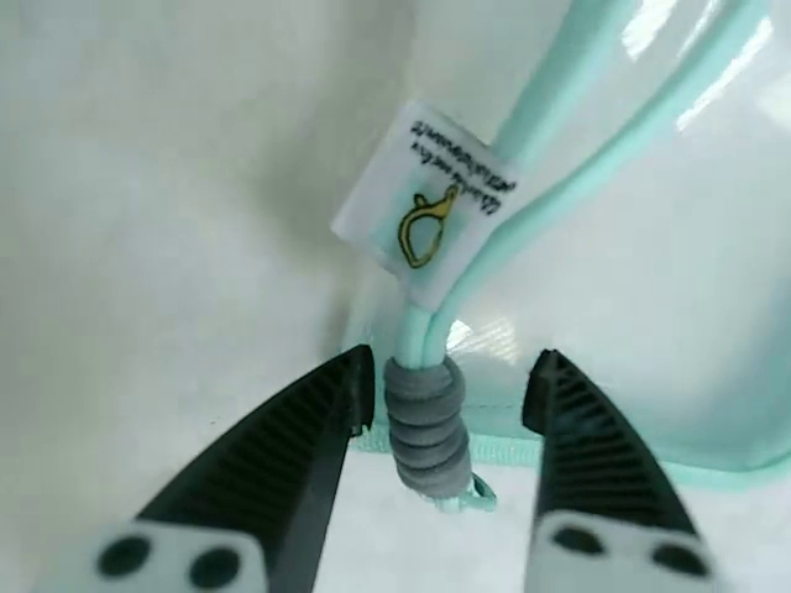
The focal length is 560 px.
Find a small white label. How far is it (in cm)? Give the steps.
Pixel: (429, 197)
Opposite edges: (380, 262), (473, 137)
Apparent size = √((473 − 380)² + (262 − 137)²) = 156 px
Actual size ≈ 3.1 cm
Depth = focal length × actual size / apparent size = 560 × 3.1 / 156 = 11.1 cm
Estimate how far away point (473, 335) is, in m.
0.15
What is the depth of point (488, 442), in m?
0.16
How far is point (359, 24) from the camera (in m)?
0.13
